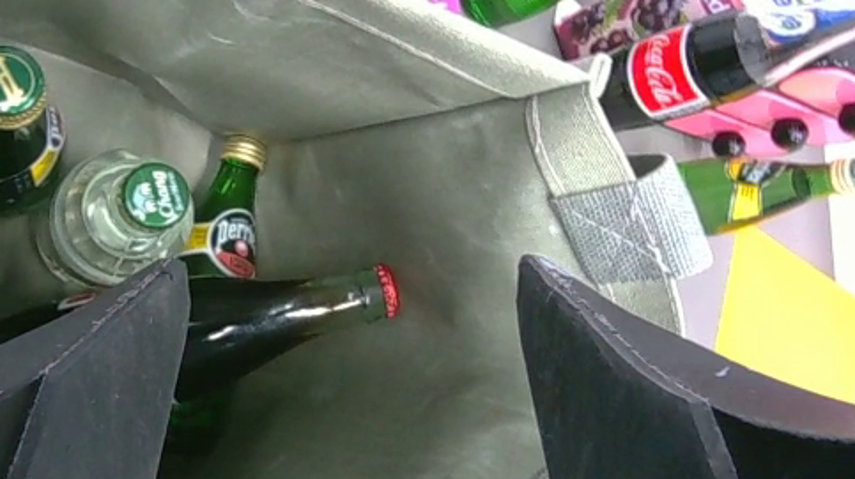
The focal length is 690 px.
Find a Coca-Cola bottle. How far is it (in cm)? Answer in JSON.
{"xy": [693, 68], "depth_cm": 44.9}
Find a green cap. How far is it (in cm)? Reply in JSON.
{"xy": [156, 193], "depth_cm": 27.5}
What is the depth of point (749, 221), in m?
0.561
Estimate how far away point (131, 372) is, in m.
0.112
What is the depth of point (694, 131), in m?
0.691
